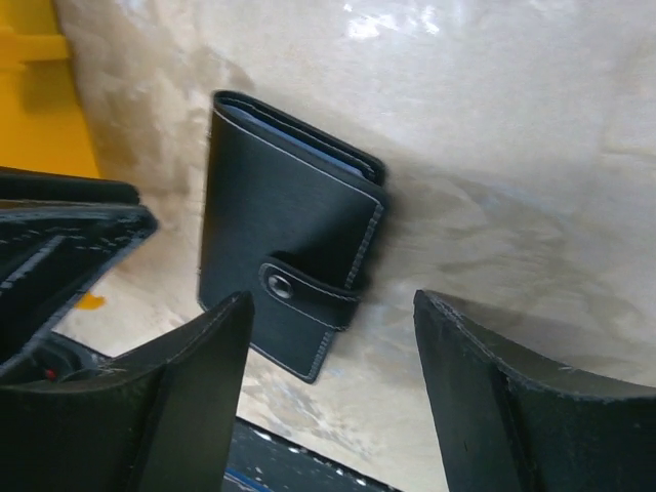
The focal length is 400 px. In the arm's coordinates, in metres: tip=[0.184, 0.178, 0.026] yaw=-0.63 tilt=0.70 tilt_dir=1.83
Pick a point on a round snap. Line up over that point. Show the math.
Round snap: pixel (281, 287)
Where the gripper would land: (332, 300)
Error right in the image ≈ -0.021 m
Error up in the image ≈ 0.000 m
Image right, in the arm's axes = (cos(yaw), sin(yaw)) = (cos(-0.63), sin(-0.63)) = (0.808, -0.589)
Image up, in the arm's axes = (-sin(yaw), cos(yaw)) = (0.589, 0.808)
Move = error right × image right + error up × image up = -0.021 × (0.808, -0.589) + 0.000 × (0.589, 0.808) = (-0.017, 0.012) m
New position = tip + move = (0.184, 0.178) + (-0.017, 0.012) = (0.167, 0.190) m
Distance to move = √((-0.017)² + 0.012²) = 0.021 m
Already lined up (within 0.02 m)? 0.021 ≥ 0.02, so no
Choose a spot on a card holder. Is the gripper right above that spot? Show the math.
Card holder: pixel (297, 205)
Where the gripper would land: (332, 300)
Error right in the image ≈ -0.013 m
Error up in the image ≈ 0.035 m
Image right, in the arm's axes = (cos(yaw), sin(yaw)) = (cos(-0.63), sin(-0.63)) = (0.808, -0.589)
Image up, in the arm's axes = (-sin(yaw), cos(yaw)) = (0.589, 0.808)
Move = error right × image right + error up × image up = -0.013 × (0.808, -0.589) + 0.035 × (0.589, 0.808) = (0.010, 0.036) m
New position = tip + move = (0.184, 0.178) + (0.010, 0.036) = (0.194, 0.214) m
Distance to move = √(0.010² + 0.036²) = 0.037 m
Lined up (within 0.02 m)? 0.037 ≥ 0.02, so no
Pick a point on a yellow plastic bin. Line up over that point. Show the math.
Yellow plastic bin: pixel (44, 132)
Where the gripper would land: (332, 300)
Error right in the image ≈ -0.166 m
Error up in the image ≈ 0.047 m
Image right, in the arm's axes = (cos(yaw), sin(yaw)) = (cos(-0.63), sin(-0.63)) = (0.808, -0.589)
Image up, in the arm's axes = (-sin(yaw), cos(yaw)) = (0.589, 0.808)
Move = error right × image right + error up × image up = -0.166 × (0.808, -0.589) + 0.047 × (0.589, 0.808) = (-0.106, 0.136) m
New position = tip + move = (0.184, 0.178) + (-0.106, 0.136) = (0.078, 0.314) m
Distance to move = √((-0.106)² + 0.136²) = 0.172 m
Already lined up (within 0.02 m)? 0.172 ≥ 0.02, so no
